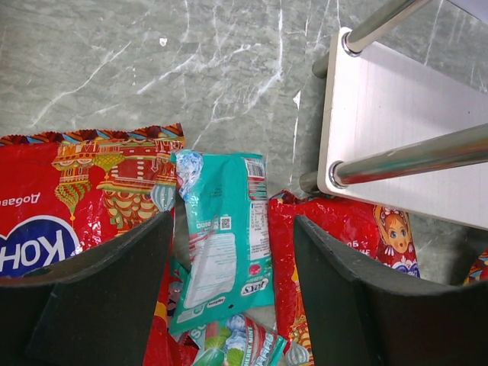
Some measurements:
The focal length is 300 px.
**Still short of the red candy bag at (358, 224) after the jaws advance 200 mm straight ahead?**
no

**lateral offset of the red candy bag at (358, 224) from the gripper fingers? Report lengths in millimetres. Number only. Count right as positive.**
134

